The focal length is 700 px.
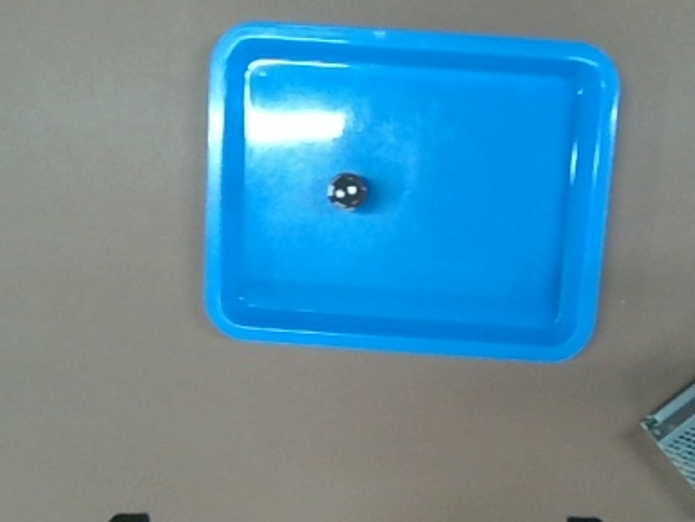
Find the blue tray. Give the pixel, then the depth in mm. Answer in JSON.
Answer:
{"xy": [505, 249], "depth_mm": 610}

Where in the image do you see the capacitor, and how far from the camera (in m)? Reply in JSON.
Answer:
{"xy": [346, 191], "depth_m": 0.569}

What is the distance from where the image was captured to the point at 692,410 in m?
0.582

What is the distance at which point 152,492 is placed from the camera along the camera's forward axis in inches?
26.28

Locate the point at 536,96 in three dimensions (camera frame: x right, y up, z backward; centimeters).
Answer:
(16.1, 13.9, -59.2)

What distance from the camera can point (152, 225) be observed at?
25.03 inches

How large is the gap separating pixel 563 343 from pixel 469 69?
24.5 centimetres

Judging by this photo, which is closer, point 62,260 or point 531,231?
point 531,231

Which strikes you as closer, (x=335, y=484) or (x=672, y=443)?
(x=672, y=443)

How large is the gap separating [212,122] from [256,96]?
4.5cm

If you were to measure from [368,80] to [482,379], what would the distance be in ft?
0.922

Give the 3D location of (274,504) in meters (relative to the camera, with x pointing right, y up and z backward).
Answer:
(-0.068, -0.230, -0.658)

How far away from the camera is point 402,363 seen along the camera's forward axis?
2.069ft

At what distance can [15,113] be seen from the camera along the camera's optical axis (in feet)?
2.081

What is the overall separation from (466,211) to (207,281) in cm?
23.1

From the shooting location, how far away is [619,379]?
2.018ft

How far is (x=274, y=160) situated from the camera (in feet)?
2.026

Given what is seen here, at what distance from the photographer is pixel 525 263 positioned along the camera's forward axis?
0.610 meters
